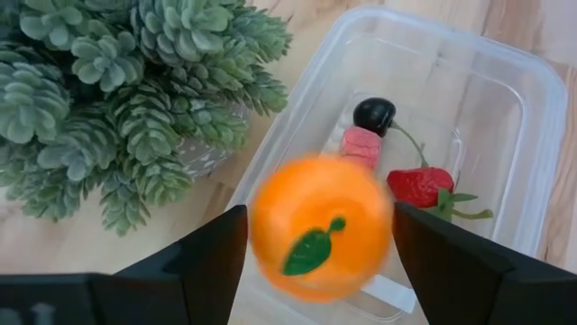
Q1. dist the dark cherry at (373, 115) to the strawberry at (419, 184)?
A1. 0.05 m

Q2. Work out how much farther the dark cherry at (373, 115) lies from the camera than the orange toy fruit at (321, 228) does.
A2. 0.09 m

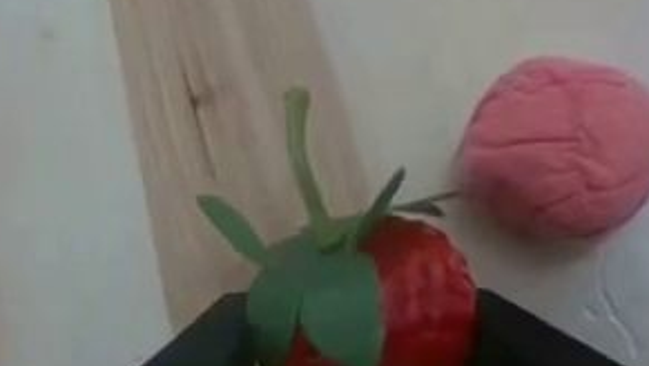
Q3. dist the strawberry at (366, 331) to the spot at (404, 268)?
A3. 0.01 m

